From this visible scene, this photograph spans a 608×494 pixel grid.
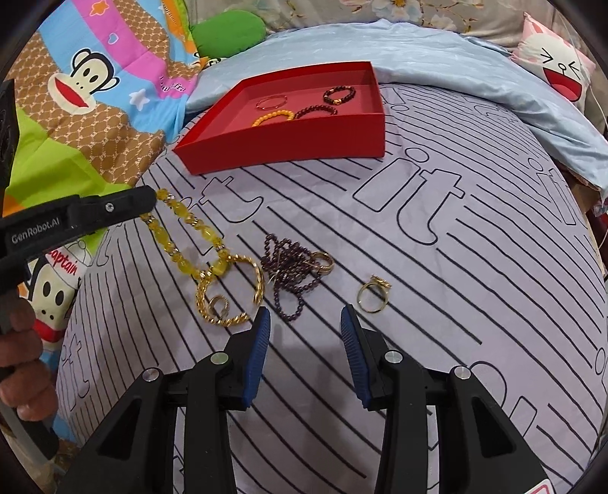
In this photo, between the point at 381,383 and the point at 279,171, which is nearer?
the point at 381,383

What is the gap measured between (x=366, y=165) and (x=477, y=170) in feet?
0.399

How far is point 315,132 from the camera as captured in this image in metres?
0.199

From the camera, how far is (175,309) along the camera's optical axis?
180 millimetres

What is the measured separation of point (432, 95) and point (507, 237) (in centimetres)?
28.5

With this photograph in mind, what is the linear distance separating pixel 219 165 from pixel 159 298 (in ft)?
0.541

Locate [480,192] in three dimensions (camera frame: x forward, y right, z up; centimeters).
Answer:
(16.9, 16.3, 5.9)

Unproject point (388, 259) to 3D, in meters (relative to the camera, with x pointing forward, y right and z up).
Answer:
(0.161, 0.060, -0.003)

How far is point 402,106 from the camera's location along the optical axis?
26.5cm

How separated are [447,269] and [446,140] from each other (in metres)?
0.170

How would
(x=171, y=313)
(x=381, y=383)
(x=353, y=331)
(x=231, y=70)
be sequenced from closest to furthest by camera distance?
(x=381, y=383) → (x=353, y=331) → (x=171, y=313) → (x=231, y=70)

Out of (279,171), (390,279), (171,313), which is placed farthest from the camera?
(279,171)

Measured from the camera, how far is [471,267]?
141 millimetres

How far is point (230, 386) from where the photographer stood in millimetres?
65

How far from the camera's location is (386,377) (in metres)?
0.069

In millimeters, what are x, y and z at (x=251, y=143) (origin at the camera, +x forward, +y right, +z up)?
(220, -56, 117)

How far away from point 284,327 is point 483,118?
0.383 metres

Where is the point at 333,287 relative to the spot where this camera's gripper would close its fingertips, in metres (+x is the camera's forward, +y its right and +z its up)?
(0.032, 0.019, 0.015)

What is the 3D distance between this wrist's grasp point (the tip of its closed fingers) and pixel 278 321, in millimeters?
35

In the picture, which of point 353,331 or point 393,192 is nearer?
point 353,331

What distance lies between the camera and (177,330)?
6.65 inches

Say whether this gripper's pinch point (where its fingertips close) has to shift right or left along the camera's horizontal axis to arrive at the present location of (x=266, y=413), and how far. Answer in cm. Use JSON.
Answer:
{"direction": "left", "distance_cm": 2.5}

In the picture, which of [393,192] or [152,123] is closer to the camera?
[393,192]

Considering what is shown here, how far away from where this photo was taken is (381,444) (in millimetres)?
99

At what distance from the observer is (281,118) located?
304 millimetres

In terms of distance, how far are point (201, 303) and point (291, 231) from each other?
9.5 centimetres

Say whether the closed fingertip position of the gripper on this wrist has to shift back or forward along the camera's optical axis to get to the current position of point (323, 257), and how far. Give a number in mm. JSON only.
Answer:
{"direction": "forward", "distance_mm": 44}
